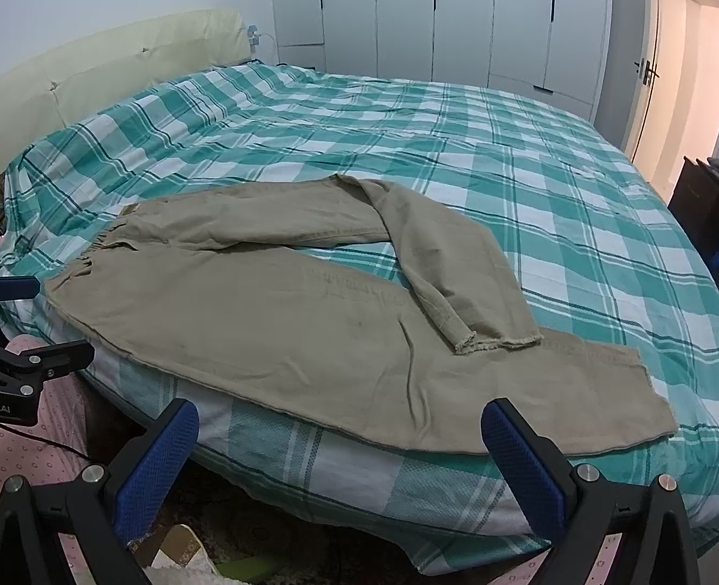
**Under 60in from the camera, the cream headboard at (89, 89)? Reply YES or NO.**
YES

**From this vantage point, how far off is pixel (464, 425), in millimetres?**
roughly 265mm

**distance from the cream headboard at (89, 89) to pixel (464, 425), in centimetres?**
roughly 137.0cm

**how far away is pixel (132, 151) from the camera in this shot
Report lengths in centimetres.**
roughly 72.2cm

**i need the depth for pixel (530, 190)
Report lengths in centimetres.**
roughly 62.6cm

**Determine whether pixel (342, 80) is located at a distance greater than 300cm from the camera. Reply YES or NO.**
NO

